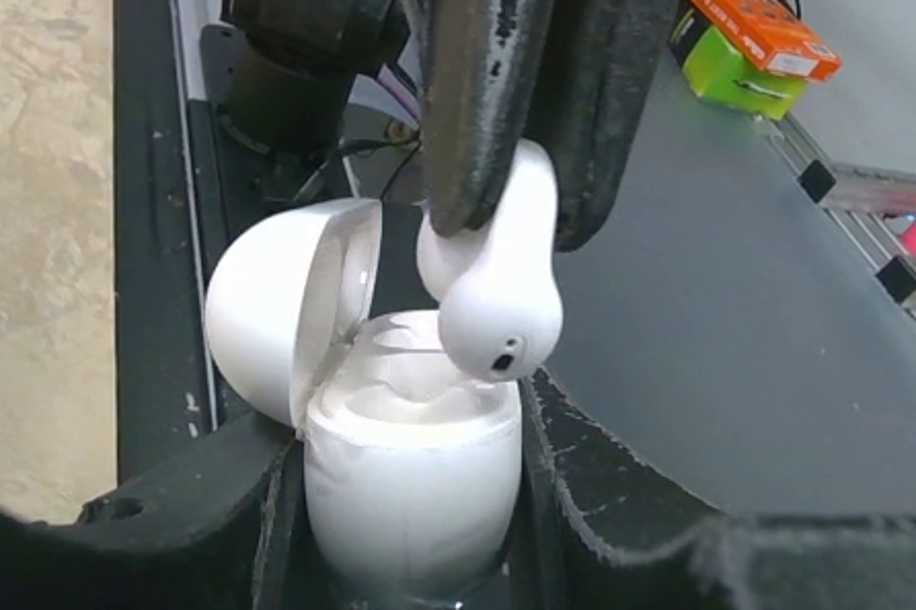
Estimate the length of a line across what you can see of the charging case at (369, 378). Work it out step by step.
Actual size ≈ 4.8 cm
Edge pixels: (277, 213), (481, 579)
Size in the image = √((481 - 277)² + (579 - 213)²) = 419 px
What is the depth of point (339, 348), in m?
0.10
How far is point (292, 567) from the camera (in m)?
0.08
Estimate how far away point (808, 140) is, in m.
0.77
